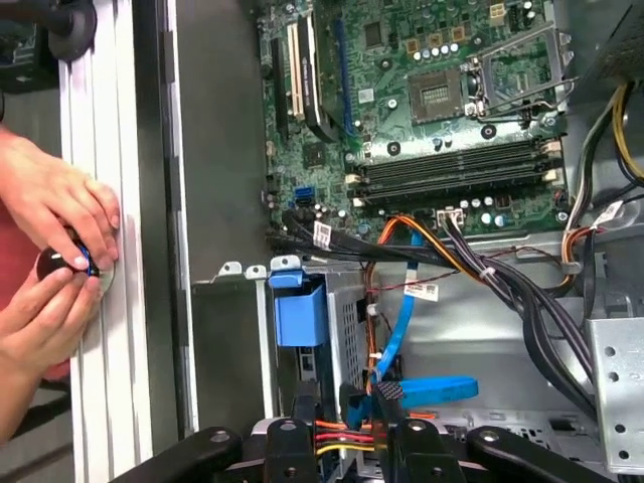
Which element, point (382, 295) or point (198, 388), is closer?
point (198, 388)

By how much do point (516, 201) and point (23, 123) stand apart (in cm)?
215.4

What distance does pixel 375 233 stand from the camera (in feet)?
1.118

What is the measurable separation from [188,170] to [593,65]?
0.257 metres

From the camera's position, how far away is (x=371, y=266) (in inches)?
11.48

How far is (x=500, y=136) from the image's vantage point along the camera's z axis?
31.2 cm

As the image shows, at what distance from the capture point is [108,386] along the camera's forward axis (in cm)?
46.4

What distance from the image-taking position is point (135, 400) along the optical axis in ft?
1.471

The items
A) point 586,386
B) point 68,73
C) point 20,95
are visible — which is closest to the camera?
point 586,386

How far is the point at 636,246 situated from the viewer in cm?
19.1

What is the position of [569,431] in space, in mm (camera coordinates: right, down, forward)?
(181, 134, 286)

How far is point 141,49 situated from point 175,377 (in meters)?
0.191

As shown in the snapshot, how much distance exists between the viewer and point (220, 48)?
0.993 feet

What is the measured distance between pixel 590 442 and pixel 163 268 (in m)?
0.304

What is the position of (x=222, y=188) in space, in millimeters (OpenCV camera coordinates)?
(-69, -41, 284)

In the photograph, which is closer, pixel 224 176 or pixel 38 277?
pixel 224 176

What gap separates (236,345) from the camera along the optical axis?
0.302m
